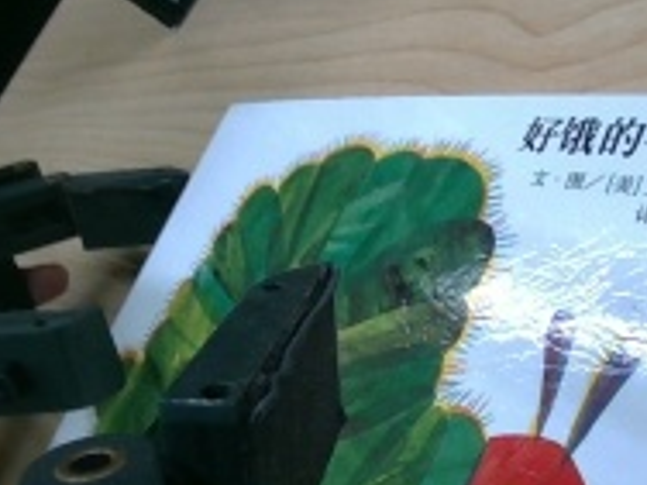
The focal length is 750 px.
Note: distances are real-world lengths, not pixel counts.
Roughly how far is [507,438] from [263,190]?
11.0cm

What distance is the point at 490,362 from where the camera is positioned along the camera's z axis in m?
0.13

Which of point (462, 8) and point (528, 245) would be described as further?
point (462, 8)

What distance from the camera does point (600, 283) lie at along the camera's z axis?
4.74 inches

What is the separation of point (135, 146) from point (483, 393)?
241 mm

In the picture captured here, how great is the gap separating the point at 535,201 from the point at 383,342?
0.04 meters

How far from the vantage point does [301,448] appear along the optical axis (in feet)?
0.27

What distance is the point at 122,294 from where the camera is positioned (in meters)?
0.28

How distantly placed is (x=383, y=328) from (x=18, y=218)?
0.15 metres

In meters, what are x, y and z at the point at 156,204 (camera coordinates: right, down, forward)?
(-0.050, -0.012, 0.249)

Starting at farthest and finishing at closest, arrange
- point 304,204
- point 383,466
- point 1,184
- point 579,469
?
point 1,184, point 304,204, point 383,466, point 579,469

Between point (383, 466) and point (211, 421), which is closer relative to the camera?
point (211, 421)

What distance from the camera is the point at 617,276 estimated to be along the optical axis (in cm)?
11.9

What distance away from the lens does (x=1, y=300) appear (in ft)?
0.88

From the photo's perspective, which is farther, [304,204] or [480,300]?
[304,204]

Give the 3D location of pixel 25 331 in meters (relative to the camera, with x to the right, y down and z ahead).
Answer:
(-0.061, 0.019, 0.174)

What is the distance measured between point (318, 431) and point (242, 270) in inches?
4.38

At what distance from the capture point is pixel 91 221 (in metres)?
0.26

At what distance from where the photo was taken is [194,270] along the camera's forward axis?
0.21 m

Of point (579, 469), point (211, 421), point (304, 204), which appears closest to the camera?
point (211, 421)

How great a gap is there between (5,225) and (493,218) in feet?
0.54

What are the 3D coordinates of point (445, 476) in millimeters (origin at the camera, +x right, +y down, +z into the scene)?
(21, 40, 125)

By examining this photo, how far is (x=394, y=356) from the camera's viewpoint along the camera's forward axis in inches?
5.75
